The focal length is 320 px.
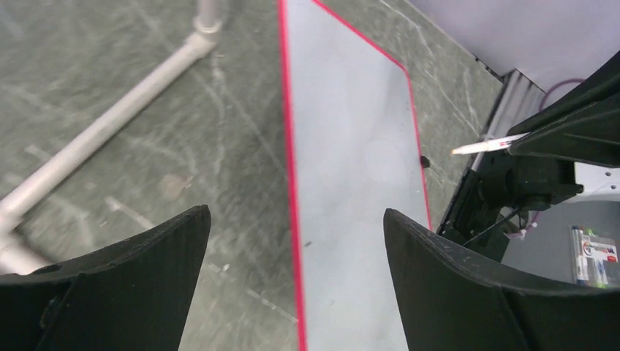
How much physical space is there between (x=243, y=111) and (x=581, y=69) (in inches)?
25.21

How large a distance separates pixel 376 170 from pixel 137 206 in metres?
0.313

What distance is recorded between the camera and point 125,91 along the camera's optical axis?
1.423 ft

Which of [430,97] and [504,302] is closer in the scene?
[504,302]

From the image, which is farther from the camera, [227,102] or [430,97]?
[430,97]

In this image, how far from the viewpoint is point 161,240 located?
0.101 meters

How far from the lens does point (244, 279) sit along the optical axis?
16.82 inches

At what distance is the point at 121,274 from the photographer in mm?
80

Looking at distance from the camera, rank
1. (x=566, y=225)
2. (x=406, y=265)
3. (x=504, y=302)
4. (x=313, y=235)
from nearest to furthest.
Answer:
1. (x=504, y=302)
2. (x=406, y=265)
3. (x=313, y=235)
4. (x=566, y=225)

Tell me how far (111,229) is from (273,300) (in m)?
0.229

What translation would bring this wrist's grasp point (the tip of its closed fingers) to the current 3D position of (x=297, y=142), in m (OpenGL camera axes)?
(-0.005, 0.049, -0.144)

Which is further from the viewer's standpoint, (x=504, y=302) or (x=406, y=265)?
(x=406, y=265)

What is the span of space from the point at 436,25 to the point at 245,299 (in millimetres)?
616

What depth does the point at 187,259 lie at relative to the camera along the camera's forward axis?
124 millimetres

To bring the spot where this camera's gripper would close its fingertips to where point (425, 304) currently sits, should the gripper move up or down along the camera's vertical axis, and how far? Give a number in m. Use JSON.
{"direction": "down", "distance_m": 0.021}

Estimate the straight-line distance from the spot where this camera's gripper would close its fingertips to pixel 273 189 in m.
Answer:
0.318

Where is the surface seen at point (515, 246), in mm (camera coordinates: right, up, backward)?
(373, -125, -565)

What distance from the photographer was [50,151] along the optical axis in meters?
0.394

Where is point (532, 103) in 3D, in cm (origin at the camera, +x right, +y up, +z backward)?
(47.1, 15.6, -65.8)

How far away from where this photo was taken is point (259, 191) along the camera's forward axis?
1.503 feet

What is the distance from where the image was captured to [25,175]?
0.381 metres

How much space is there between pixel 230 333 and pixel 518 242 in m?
0.516

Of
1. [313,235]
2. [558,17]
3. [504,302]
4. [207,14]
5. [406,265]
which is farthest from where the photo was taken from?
[558,17]

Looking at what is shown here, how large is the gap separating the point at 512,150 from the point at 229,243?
345mm

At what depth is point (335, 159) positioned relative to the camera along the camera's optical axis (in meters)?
0.336

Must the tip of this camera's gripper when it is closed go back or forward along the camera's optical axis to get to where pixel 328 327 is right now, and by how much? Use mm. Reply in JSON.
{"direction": "forward", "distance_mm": 130}

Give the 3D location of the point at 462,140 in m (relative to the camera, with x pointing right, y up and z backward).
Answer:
(0.286, 0.070, -0.586)
